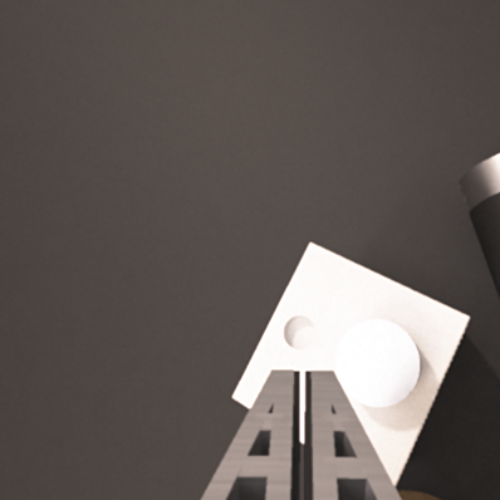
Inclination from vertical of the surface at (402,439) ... 90 deg
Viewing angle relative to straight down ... 25 deg
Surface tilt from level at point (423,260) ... 0 deg
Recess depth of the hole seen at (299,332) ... 0.5 centimeters
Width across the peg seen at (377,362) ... 2.6 centimeters
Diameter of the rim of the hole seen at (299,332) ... 1.2 centimeters
